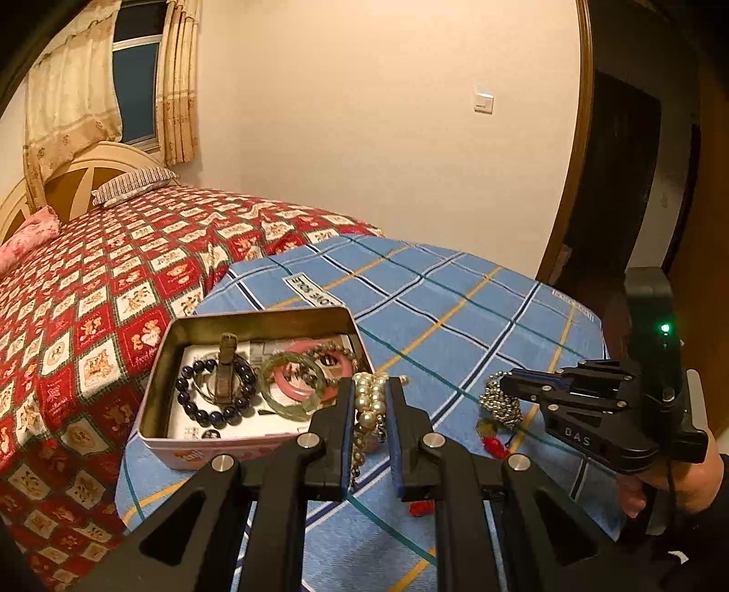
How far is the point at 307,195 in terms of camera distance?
1.782 metres

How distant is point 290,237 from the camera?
1.784 feet

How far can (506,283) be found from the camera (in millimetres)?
433

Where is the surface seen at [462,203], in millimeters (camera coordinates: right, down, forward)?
(467, -544, 1248)

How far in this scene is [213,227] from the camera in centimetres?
57.4

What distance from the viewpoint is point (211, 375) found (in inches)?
9.51

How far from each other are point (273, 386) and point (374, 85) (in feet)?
5.178

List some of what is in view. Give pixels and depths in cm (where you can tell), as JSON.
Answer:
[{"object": "silver bead chain", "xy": [501, 403]}, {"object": "pearl necklace", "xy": [367, 410]}, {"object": "dark bead bracelet", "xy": [214, 392]}, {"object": "green bangle", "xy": [292, 387]}, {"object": "red patterned quilt", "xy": [91, 283]}, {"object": "open pink tin", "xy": [157, 401], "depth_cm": 18.7}]

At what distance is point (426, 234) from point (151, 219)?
4.269 ft

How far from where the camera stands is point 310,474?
68 mm

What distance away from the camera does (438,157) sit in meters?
1.195

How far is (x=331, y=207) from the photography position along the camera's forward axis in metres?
1.727

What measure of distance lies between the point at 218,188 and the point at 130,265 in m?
2.025

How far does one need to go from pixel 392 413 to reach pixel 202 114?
2.563 metres

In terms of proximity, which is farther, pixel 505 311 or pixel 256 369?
pixel 505 311

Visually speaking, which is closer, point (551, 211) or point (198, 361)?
point (198, 361)

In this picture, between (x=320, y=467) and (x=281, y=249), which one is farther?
(x=281, y=249)

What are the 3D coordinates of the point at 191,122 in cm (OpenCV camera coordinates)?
(-133.7, -145.4, 143.1)
